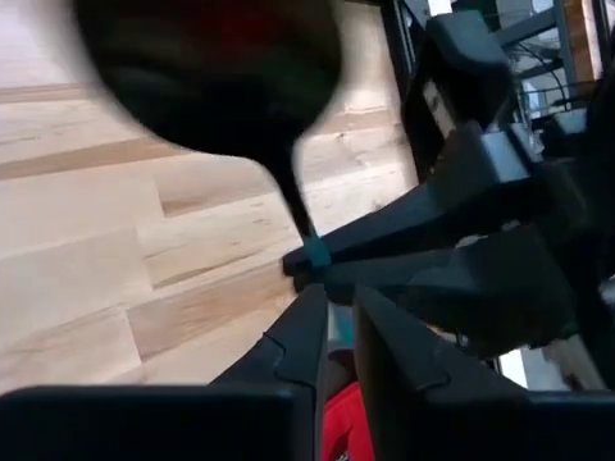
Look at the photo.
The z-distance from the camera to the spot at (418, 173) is 0.521m.
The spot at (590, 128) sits 0.137m from the camera.
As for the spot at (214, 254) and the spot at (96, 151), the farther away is the spot at (214, 254).
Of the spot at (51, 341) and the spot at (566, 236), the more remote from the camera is the spot at (51, 341).
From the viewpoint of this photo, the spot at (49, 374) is 0.242m away.
